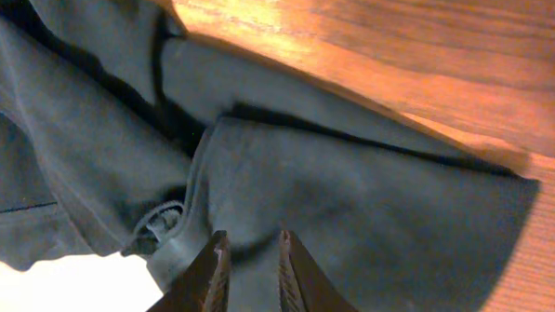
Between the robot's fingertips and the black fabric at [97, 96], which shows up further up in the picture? The black fabric at [97, 96].
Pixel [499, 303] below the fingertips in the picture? Yes.
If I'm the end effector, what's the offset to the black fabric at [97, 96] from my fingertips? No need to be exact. 9 centimetres to the left, 3 centimetres up and 9 centimetres forward.
